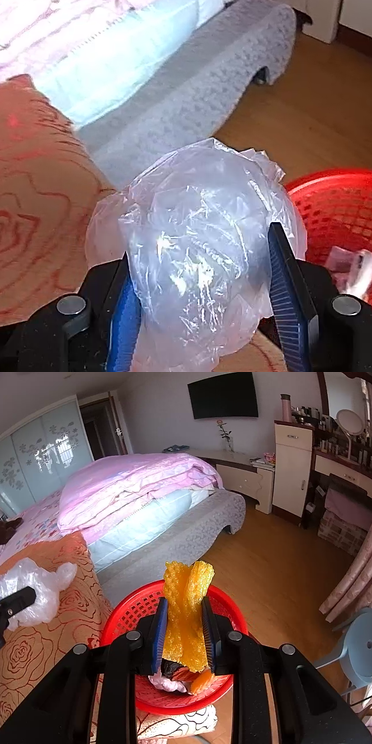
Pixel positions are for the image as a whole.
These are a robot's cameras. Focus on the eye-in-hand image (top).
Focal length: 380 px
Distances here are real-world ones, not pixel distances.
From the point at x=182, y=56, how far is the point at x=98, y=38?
10.1 in.
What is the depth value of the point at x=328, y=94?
48.5 in.
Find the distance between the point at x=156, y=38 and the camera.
32.6 in.
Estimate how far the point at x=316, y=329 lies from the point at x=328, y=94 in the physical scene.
51.1 in.
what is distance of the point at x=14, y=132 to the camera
11.5 in.
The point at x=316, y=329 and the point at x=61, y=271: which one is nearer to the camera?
The point at x=316, y=329.
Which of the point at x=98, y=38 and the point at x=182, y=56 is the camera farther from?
The point at x=182, y=56.
